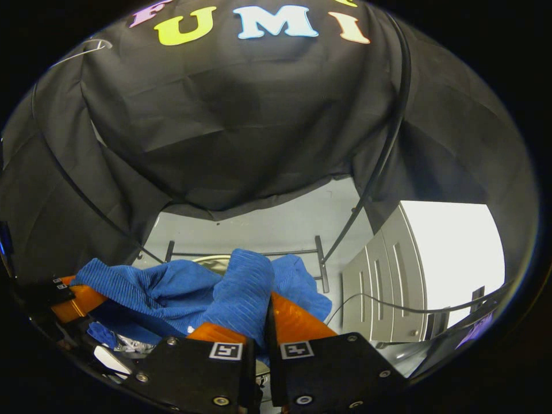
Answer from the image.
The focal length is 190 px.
* **line length the white cabinet at (x=390, y=282) to point (x=287, y=167) (inches):** 30.6
* **point (x=287, y=167) depth (from camera) (inches):** 37.6
* **nearest to cam (point (x=255, y=301)|the white cabinet at (x=390, y=282)):** point (x=255, y=301)
* **point (x=412, y=267) depth (from camera) (inches):** 11.2
* **camera proximity point (x=161, y=240) vs point (x=172, y=183):** point (x=172, y=183)
* **depth of point (x=255, y=223) (inches):** 41.5
* **sensor-to-point (x=112, y=172) distance (inches):** 26.6
